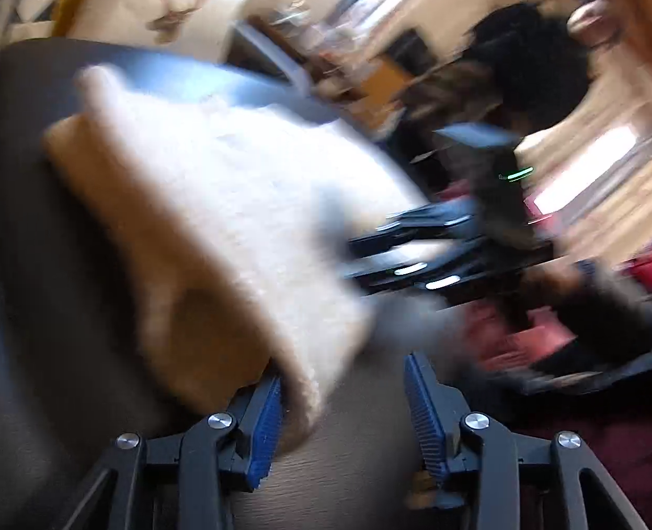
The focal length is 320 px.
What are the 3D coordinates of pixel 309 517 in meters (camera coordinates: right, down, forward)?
(-0.009, 0.107, 0.105)

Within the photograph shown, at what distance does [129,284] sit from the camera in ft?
0.385

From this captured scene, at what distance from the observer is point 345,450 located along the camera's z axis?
141 mm

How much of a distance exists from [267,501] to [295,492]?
0.013m

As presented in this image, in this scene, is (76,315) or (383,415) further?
(383,415)

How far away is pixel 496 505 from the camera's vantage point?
0.043m

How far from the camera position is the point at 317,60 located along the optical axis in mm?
1154

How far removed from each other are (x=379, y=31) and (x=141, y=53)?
1.661 meters

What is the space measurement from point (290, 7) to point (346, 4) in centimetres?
45.0

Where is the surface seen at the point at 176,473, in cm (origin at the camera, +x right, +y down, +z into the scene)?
(-3.9, 5.2, 6.2)

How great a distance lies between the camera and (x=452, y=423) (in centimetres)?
7.3

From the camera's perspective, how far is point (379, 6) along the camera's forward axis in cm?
132.1

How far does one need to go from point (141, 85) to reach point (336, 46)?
1.419 meters

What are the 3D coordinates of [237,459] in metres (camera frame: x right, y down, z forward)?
(-0.022, 0.047, 0.066)

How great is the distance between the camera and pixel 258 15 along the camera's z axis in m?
1.093

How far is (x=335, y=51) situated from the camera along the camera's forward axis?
1.282 m

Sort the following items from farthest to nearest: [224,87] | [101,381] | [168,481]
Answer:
1. [224,87]
2. [101,381]
3. [168,481]

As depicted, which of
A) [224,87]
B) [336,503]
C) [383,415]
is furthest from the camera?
[224,87]

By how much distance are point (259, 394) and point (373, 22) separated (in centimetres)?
189.4

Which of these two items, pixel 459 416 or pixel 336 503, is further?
pixel 336 503

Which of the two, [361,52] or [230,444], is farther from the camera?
[361,52]

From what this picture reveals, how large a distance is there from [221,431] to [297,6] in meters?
1.556

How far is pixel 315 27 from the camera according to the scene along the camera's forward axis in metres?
1.165
